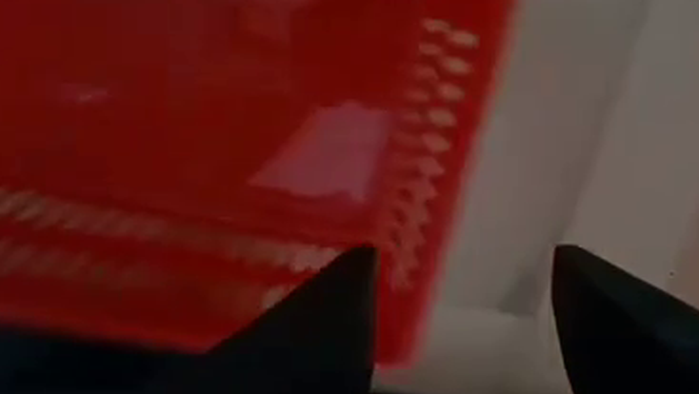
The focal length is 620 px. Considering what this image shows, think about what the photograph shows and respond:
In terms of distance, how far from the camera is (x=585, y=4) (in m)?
0.190

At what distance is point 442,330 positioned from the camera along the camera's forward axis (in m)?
0.234

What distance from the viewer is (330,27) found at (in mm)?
191

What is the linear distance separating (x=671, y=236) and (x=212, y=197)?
167 mm

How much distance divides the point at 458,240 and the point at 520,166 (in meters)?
0.035

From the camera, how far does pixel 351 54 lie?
0.194 m

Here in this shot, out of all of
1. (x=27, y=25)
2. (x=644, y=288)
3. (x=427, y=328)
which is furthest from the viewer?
(x=427, y=328)

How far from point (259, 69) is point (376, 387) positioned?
0.130m

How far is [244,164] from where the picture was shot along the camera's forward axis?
0.681 ft

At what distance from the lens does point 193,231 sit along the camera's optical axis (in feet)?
0.702

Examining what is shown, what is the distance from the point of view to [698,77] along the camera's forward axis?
199mm

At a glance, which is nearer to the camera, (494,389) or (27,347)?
(27,347)

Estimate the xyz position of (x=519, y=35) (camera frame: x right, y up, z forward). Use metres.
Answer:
(0.055, 0.053, 0.194)

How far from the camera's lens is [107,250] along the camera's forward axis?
0.208 metres

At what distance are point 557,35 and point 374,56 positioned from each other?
6.0cm

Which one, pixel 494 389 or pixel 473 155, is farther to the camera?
pixel 494 389

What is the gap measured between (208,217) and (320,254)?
4.0 centimetres

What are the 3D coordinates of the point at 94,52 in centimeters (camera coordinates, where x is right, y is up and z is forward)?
(-7.7, 4.4, 19.4)

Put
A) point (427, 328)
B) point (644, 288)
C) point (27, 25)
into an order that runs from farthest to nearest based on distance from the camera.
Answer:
1. point (427, 328)
2. point (27, 25)
3. point (644, 288)

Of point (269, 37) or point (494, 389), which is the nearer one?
point (269, 37)

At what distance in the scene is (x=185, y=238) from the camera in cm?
21.4

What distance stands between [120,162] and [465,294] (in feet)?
0.419

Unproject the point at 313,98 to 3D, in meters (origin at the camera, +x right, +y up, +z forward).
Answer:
(-0.011, 0.032, 0.200)
